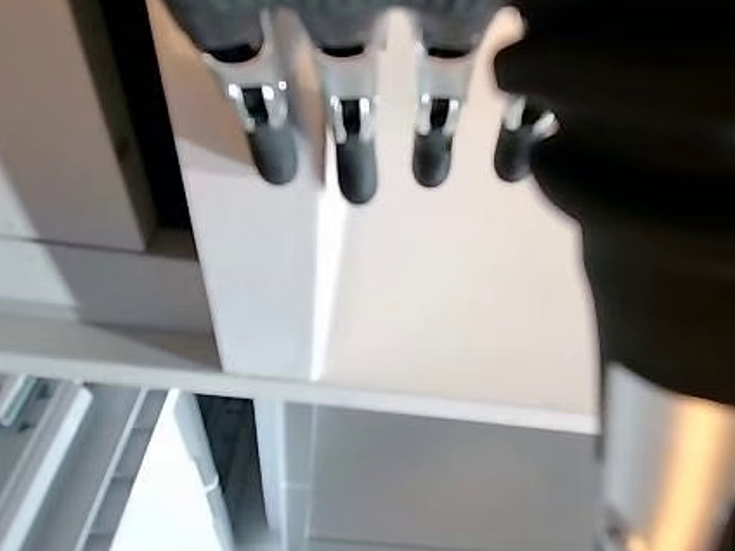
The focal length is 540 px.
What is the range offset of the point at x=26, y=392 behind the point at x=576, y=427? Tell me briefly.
Something like 14.0 centimeters.

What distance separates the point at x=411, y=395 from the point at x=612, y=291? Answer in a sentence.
I get 21.5 centimeters.

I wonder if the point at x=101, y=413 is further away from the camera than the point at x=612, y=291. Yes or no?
Yes.

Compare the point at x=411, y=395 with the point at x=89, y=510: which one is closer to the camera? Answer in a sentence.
It's the point at x=411, y=395.

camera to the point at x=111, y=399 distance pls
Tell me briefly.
Around 41.7 centimeters.

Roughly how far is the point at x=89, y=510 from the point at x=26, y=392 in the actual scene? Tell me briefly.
roughly 11.3 centimeters

